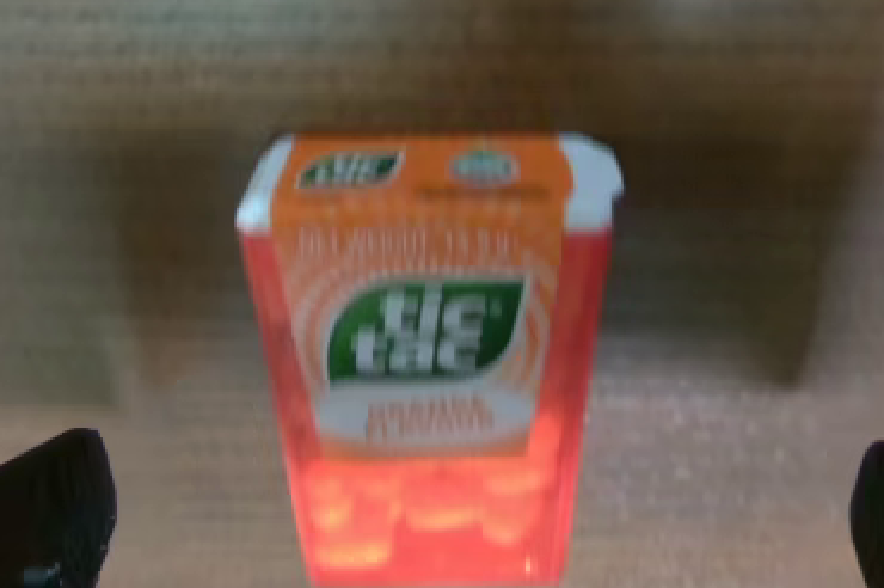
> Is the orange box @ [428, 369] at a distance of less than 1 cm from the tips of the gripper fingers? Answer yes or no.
no
